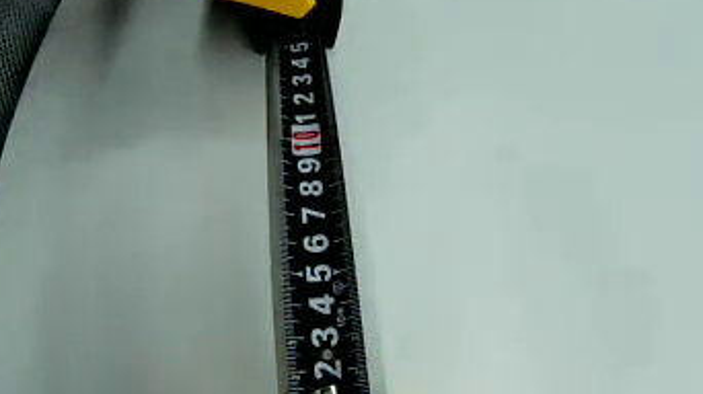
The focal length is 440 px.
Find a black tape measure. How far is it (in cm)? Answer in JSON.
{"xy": [321, 304], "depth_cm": 11.9}
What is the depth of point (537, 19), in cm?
19.7
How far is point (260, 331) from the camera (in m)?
0.140
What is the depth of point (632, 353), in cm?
12.9
